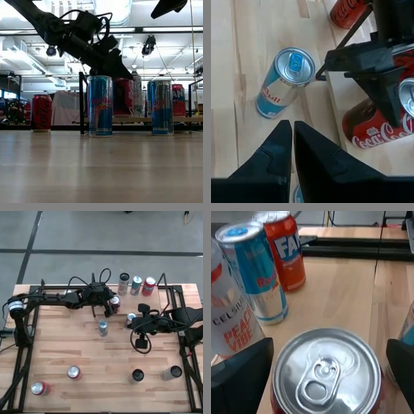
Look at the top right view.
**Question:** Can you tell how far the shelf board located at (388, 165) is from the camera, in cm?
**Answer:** The camera is 37.4cm from the shelf board located at (388, 165).

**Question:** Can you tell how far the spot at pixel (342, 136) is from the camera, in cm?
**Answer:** The camera is 36.7cm from the spot at pixel (342, 136).

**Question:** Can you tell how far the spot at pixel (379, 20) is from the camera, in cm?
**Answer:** The camera is 24.5cm from the spot at pixel (379, 20).

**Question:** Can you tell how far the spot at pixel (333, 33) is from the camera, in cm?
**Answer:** The camera is 50.9cm from the spot at pixel (333, 33).

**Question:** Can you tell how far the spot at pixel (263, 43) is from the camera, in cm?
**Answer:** The camera is 42.6cm from the spot at pixel (263, 43).

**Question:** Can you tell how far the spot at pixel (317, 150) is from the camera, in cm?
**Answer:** The camera is 7.5cm from the spot at pixel (317, 150).

